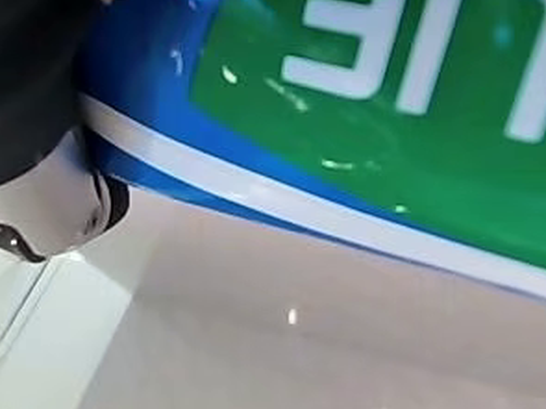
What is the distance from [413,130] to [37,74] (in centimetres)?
6.0

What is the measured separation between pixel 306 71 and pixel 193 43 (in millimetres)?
19

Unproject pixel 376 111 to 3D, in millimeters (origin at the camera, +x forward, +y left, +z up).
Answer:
(100, -17, 16)

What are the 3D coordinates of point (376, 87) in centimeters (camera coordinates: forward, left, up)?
(10.0, -1.7, 2.0)

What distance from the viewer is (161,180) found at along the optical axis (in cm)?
9.1

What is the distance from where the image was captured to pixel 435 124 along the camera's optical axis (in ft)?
0.33

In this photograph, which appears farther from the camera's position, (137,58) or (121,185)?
(121,185)

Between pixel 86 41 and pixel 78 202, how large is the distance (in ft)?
0.11

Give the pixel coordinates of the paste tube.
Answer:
(513,60)

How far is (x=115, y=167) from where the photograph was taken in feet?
0.30

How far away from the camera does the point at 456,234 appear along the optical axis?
0.318 ft

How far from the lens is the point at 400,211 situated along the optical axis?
0.10m

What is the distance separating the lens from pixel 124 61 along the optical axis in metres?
0.08

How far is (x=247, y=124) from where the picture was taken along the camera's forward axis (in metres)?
0.09

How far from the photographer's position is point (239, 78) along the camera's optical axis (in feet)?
0.31

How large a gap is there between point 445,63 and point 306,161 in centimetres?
2.8
